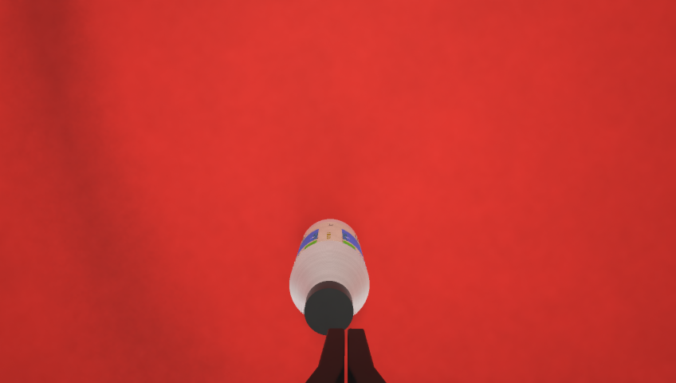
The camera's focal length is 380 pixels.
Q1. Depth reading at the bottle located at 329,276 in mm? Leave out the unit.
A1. 249

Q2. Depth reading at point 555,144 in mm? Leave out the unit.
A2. 374

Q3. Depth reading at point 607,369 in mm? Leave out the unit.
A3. 400

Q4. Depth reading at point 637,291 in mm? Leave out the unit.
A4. 391

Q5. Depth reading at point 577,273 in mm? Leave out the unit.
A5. 388

